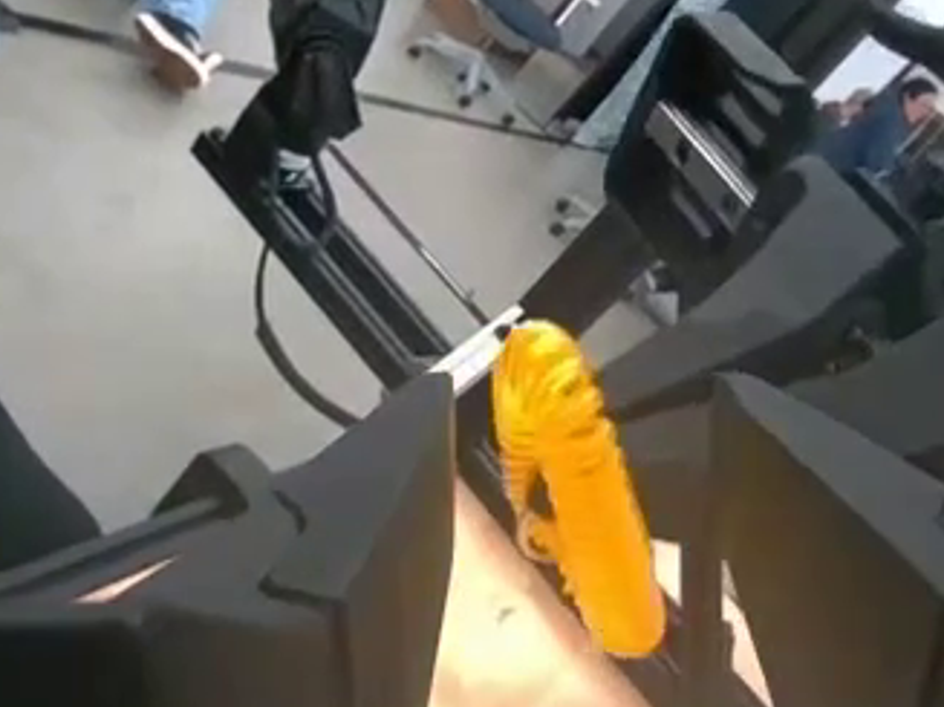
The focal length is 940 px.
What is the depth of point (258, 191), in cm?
67.1
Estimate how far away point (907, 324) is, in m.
0.173
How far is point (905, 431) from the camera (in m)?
0.143
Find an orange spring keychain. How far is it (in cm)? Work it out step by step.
Pixel: (558, 448)
Opposite edges: (515, 331), (623, 657)
Apparent span = sqrt((623 - 515)**2 + (657 - 331)**2) = 343 px
Actual span ~ 5.0 cm
Distance = focal length * actual span / apparent span = 940 * 5.0 / 343 = 13.7 cm
